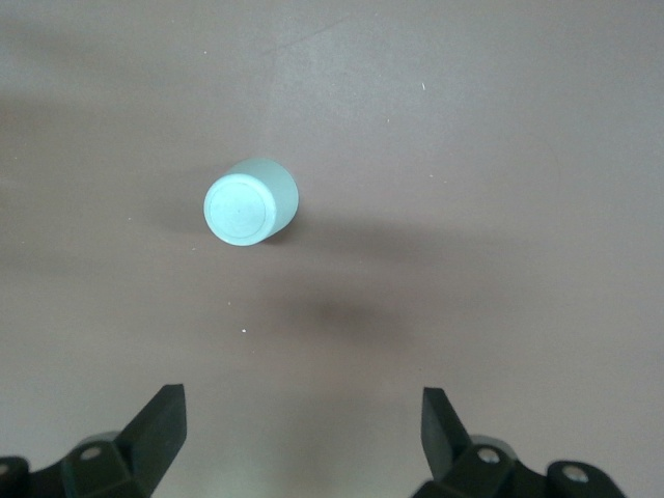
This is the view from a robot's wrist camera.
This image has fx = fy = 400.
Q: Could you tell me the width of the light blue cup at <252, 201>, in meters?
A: 0.057
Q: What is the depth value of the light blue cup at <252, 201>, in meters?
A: 0.305
